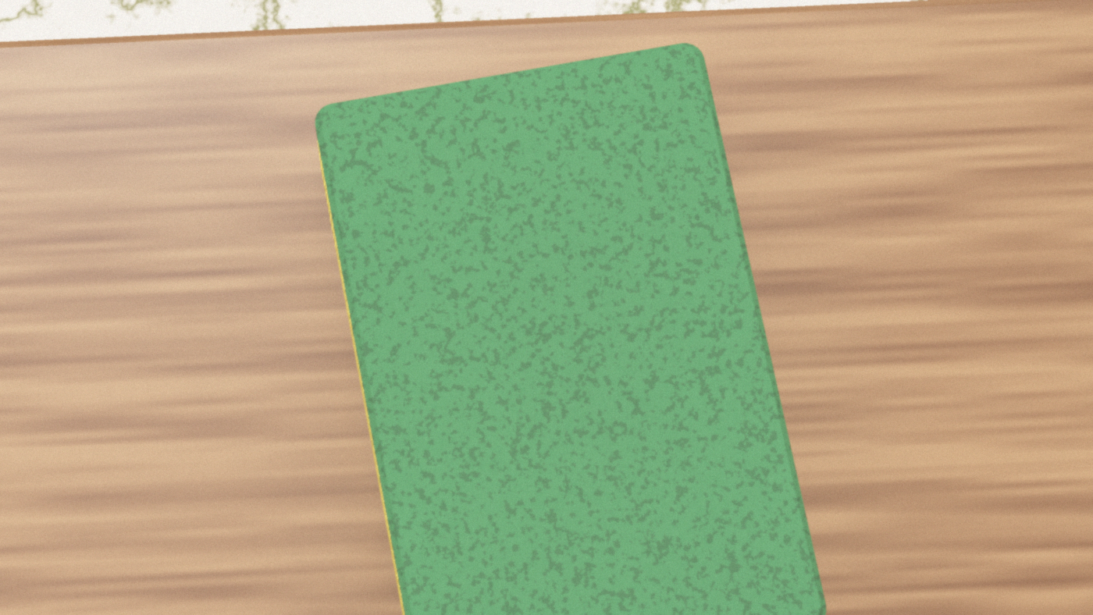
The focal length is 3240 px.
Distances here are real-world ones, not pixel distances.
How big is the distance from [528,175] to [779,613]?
7.9 centimetres

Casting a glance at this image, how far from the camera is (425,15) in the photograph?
146.3 centimetres

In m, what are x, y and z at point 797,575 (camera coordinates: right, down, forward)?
(0.038, 0.041, 0.490)

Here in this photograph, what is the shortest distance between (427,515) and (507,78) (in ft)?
0.237

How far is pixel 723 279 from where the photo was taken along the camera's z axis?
0.504 metres

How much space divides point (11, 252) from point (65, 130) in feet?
0.074

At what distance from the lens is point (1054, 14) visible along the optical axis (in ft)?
1.787

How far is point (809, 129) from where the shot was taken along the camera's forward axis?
537mm

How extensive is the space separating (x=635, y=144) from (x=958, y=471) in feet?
0.244

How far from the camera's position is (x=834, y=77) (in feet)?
1.773

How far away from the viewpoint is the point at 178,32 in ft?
4.784

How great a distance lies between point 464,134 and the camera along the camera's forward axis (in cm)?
51.0

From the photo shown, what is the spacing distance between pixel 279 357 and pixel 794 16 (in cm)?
10.4

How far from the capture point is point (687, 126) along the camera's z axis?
511 mm

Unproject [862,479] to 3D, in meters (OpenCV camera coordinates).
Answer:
(0.051, 0.028, 0.520)

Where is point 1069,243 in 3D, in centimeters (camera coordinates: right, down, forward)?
(8.6, -1.0, 53.2)

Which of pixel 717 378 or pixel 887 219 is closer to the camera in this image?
pixel 717 378

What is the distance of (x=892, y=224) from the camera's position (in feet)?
1.748

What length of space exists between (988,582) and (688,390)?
6.0 centimetres
